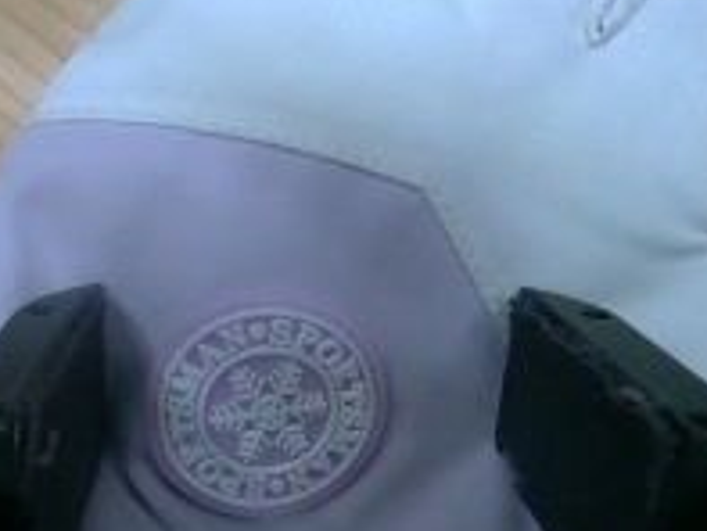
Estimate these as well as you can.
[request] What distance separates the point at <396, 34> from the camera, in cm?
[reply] 10.1 centimetres
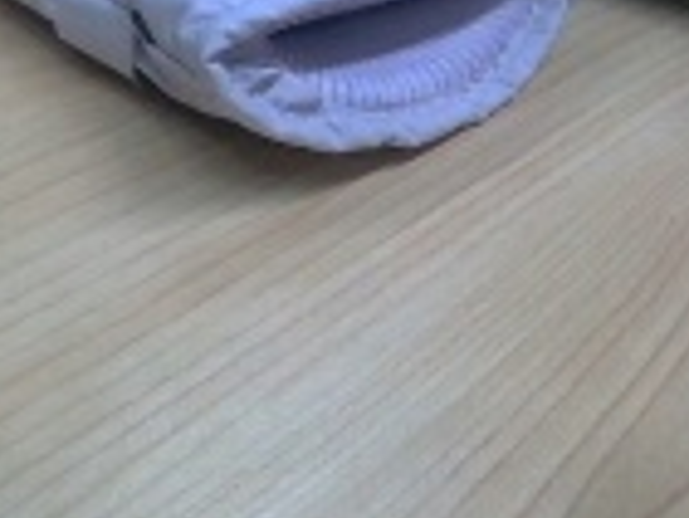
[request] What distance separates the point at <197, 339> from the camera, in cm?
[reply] 18.4 centimetres
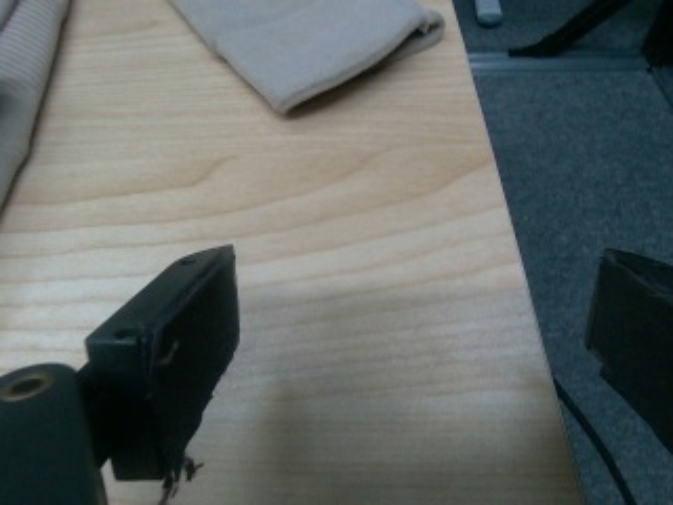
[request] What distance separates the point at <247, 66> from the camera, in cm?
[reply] 17.7 centimetres
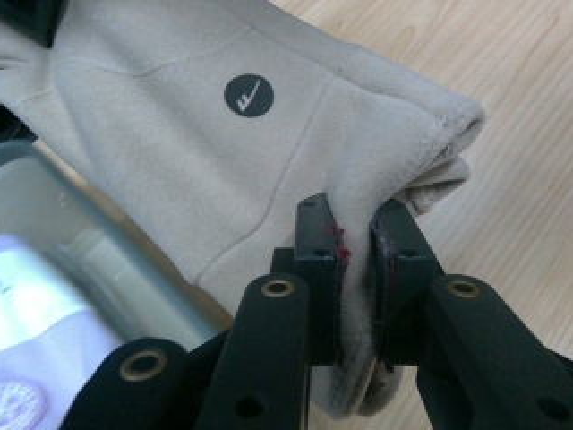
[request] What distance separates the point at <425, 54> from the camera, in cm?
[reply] 29.4 centimetres
